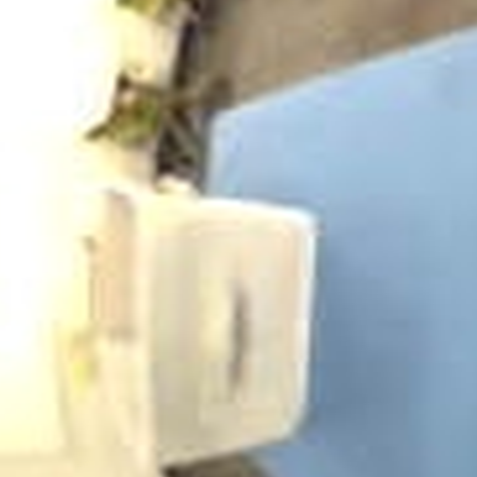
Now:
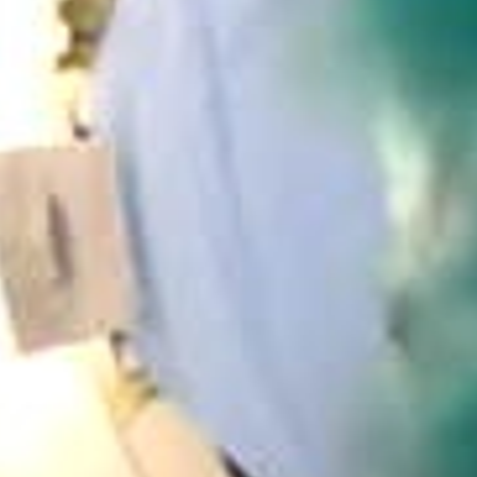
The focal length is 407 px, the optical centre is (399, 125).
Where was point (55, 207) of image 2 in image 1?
[248, 296]
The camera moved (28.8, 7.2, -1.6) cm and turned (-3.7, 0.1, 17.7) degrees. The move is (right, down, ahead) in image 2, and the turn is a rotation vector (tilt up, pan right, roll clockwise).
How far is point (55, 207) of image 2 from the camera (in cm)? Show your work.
Match in image 1: (248, 296)
Lens distortion: too large to triangulate
Depth by eye ≈ 34.7 cm
